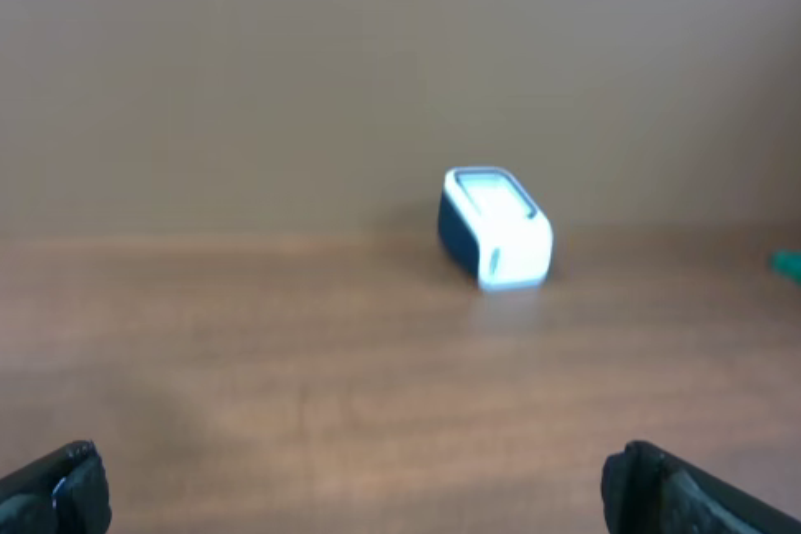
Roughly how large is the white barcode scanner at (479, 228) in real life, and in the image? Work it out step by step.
True size ≈ 11.9 cm
Endpoints: (439, 228), (551, 228)
Size in the image = 551 − 439 = 112 px
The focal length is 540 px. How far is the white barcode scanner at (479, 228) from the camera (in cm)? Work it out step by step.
Distance from the camera = focal length × true size / size in the image = 540 × 11.9 / 112 = 57.4 cm
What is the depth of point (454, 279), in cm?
56.5
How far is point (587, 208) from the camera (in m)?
0.728
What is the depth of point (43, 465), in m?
0.080
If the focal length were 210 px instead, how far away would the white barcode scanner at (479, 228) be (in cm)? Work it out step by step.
Distance from the camera = focal length × true size / size in the image = 210 × 11.9 / 112 = 22.3 cm
